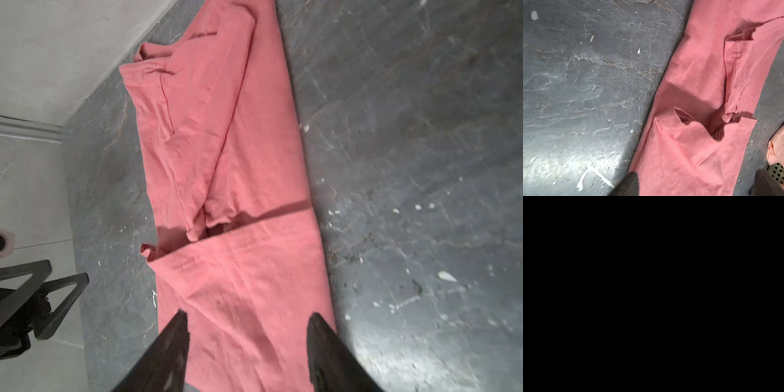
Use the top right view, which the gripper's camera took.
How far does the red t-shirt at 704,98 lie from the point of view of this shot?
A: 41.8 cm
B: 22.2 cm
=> B
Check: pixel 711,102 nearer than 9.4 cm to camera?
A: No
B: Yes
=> A
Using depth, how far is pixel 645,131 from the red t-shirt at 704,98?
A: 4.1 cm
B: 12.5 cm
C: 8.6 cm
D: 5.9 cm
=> C
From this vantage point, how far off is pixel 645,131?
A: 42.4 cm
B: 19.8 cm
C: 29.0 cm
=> B
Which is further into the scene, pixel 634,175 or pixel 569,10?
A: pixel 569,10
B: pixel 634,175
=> A
